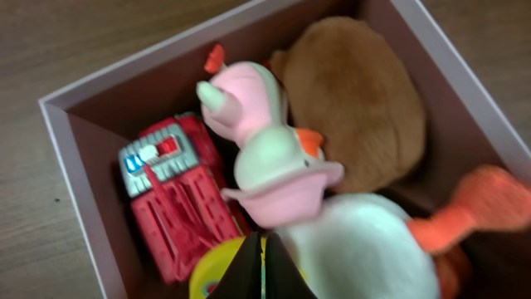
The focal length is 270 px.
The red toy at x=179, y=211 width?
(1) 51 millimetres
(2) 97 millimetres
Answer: 1
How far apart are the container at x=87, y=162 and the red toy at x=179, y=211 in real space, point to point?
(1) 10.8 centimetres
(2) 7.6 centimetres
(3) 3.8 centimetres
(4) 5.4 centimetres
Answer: 4
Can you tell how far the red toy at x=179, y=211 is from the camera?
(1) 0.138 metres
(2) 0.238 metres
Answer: 1
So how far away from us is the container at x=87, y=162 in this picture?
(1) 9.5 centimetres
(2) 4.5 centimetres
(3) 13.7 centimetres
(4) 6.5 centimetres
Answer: 3
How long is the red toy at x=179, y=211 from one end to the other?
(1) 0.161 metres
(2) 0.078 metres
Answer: 2
